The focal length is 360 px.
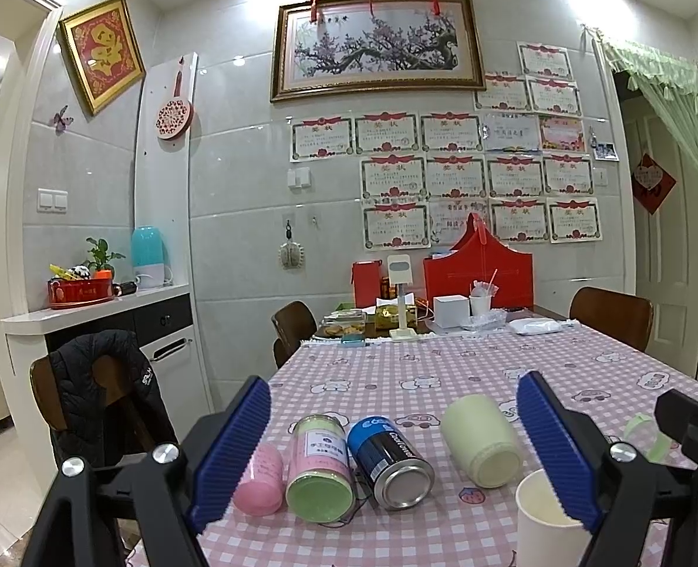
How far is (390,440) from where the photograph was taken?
0.356 m

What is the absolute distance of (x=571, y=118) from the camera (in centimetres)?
134.1

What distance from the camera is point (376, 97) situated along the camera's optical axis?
1.449 metres

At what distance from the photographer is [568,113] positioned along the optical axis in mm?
1339

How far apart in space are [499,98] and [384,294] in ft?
3.362

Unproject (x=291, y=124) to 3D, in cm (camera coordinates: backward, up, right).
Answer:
(-150.5, 70.7, -27.2)

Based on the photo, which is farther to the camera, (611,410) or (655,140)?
(655,140)

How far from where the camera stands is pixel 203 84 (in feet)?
5.031

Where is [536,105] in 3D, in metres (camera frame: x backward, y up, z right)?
(-1.358, 0.830, 0.839)

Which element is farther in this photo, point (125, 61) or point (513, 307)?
point (125, 61)

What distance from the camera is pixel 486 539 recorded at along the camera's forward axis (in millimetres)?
253

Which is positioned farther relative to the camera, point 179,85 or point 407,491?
point 179,85

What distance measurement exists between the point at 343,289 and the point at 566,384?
1088 mm

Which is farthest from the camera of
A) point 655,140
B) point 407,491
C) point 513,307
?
point 655,140

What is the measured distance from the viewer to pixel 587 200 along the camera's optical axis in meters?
1.375

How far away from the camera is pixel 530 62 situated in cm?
133.5

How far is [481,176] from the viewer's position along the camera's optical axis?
4.694ft

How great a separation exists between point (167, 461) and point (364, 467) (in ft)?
1.033

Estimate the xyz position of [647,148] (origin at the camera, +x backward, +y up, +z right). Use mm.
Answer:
(-1710, 942, 2002)

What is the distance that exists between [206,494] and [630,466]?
0.100 meters

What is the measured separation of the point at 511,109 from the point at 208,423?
5.597 ft

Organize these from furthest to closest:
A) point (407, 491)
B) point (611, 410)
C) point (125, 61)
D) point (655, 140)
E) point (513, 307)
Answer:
1. point (655, 140)
2. point (125, 61)
3. point (513, 307)
4. point (611, 410)
5. point (407, 491)

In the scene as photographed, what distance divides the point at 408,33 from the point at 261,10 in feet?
2.594
